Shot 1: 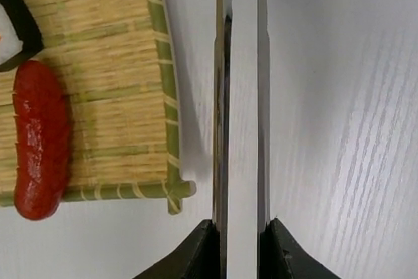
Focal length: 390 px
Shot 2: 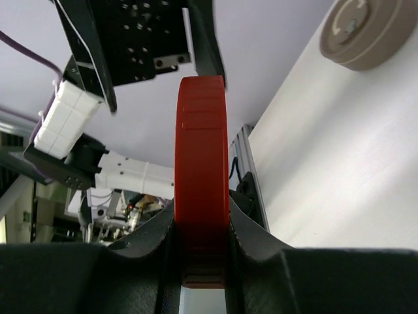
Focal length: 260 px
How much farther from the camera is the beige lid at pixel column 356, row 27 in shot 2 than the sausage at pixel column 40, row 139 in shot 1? 12.2 centimeters.
